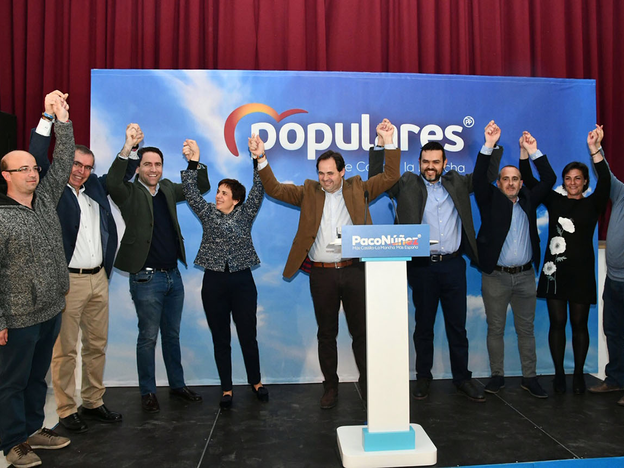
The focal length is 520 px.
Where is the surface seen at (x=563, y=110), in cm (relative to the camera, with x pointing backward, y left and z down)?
(-420, -209, -102)

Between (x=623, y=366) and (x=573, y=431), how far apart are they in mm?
1024

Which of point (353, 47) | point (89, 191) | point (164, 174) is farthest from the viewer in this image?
point (353, 47)

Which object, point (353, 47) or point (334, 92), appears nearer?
point (334, 92)

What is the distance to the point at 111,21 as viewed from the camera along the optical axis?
5050 mm

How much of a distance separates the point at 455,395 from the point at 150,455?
2130mm

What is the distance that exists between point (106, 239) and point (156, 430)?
1.27 metres

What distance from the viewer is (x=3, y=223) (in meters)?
2.65

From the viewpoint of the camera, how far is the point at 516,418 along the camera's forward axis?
326cm

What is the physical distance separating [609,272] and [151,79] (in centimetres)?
374

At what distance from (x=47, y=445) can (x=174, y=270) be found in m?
1.31

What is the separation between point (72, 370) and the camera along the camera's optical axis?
330cm

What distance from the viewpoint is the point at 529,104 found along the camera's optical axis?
4.17m

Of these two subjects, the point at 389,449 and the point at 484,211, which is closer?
the point at 389,449

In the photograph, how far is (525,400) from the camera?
3611mm

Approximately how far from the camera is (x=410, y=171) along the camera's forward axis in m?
4.05

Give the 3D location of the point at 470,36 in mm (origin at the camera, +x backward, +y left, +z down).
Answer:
(-5160, -1603, -1999)

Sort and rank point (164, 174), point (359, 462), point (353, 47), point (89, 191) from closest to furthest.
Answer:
1. point (359, 462)
2. point (89, 191)
3. point (164, 174)
4. point (353, 47)

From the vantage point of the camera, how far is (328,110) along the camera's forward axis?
13.4ft

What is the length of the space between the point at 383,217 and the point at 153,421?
223 centimetres

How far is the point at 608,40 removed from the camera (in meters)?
5.14

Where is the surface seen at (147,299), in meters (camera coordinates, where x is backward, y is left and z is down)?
(-3.58, 1.12, 0.45)

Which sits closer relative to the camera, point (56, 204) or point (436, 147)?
point (56, 204)
